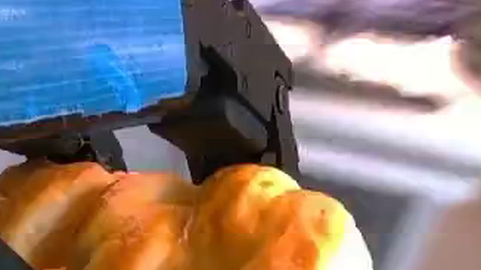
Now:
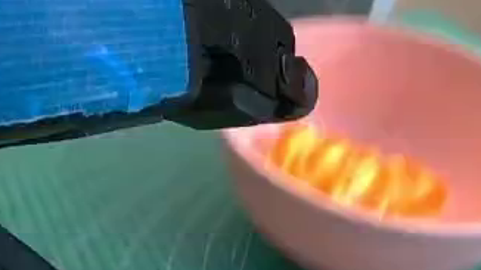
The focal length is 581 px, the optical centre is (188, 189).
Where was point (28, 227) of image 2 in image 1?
out of view
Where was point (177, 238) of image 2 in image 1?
out of view
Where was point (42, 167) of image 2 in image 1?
out of view
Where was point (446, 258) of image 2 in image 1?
out of view
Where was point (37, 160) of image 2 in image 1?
out of view
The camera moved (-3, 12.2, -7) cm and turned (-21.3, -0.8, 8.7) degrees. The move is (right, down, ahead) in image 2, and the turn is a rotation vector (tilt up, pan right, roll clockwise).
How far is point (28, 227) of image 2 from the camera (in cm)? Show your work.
Match in image 1: out of view, so can't triangulate
Estimated depth ≈ 36.1 cm
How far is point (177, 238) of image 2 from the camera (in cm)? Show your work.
Match in image 1: out of view, so can't triangulate
Estimated depth ≈ 36.1 cm
